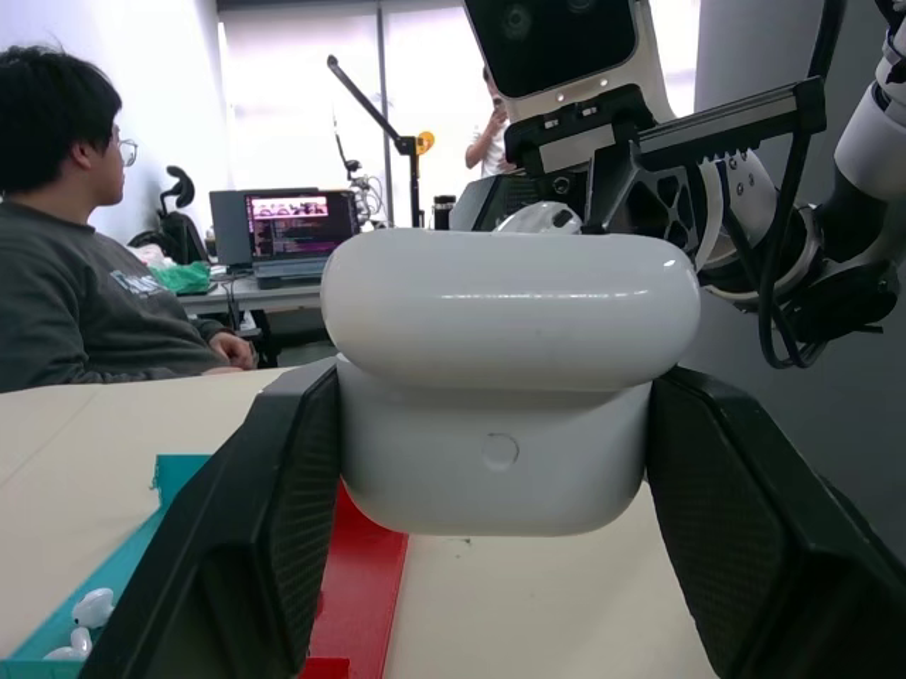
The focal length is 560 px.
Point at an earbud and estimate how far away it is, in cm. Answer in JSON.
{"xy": [92, 611], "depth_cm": 25.2}
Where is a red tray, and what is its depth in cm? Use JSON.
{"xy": [363, 625], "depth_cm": 27.8}
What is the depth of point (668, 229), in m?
0.15
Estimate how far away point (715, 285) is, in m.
0.29
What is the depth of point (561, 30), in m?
0.15
